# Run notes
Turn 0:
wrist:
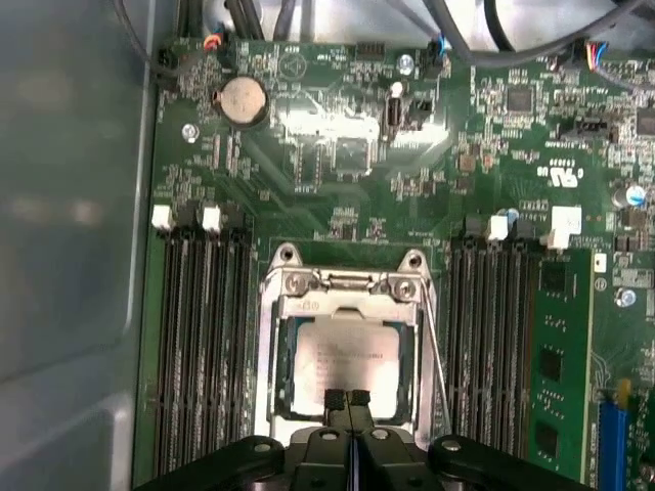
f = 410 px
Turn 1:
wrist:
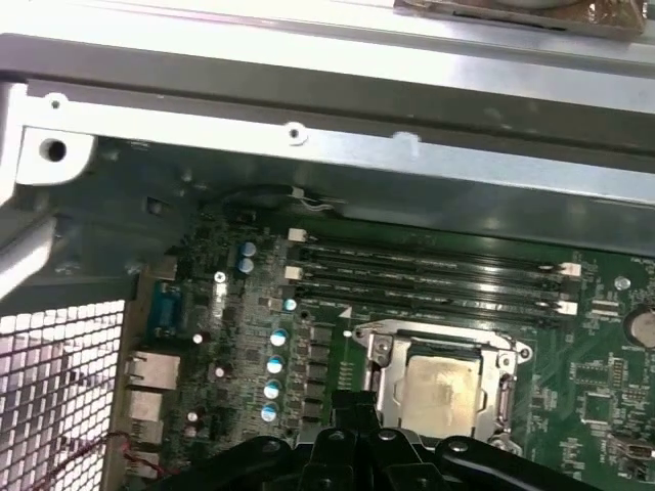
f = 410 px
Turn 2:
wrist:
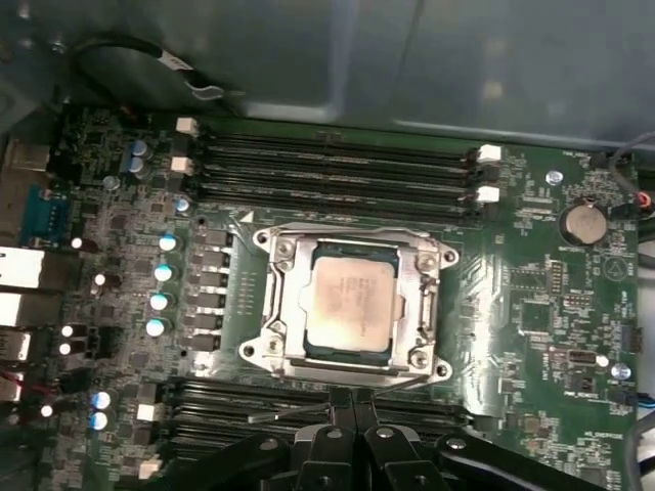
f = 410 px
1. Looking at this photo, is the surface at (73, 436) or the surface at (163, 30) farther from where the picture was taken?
the surface at (73, 436)
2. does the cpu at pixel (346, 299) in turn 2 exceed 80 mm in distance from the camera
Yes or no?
yes
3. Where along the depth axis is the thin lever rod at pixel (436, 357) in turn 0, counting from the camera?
about 174 mm
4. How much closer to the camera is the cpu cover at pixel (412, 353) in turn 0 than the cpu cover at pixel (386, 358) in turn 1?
52 mm
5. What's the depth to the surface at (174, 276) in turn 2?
about 199 mm
